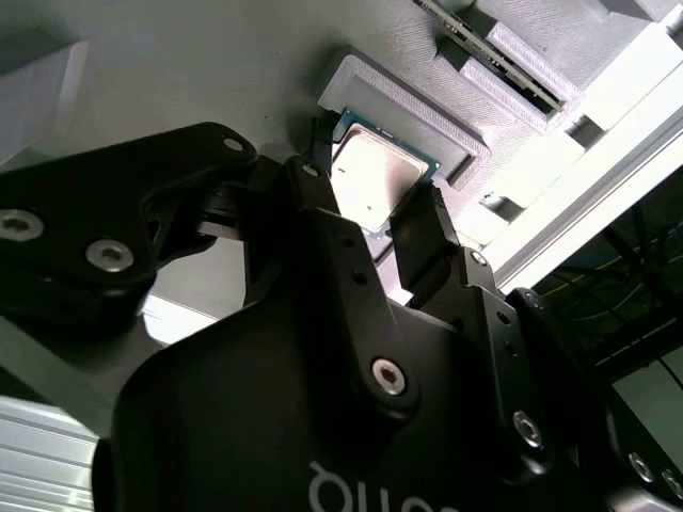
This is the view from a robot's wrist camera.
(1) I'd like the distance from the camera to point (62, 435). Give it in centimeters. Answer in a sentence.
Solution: In camera coordinates, point (62, 435) has a depth of 27.7 cm.
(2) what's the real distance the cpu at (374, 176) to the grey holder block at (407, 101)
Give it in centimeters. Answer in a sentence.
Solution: The distance of the cpu at (374, 176) from the grey holder block at (407, 101) is about 2.6 cm.
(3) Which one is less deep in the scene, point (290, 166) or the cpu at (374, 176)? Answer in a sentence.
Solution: Comparing point (290, 166) and the cpu at (374, 176), the smaller distance from the camera belongs to point (290, 166).
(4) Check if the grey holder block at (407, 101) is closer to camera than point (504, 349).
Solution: No.
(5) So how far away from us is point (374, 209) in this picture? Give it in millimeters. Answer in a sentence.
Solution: The estimated depth of point (374, 209) from the camera is 151 mm.
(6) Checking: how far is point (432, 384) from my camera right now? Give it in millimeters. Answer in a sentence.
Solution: The range from the camera to point (432, 384) is 82 mm.
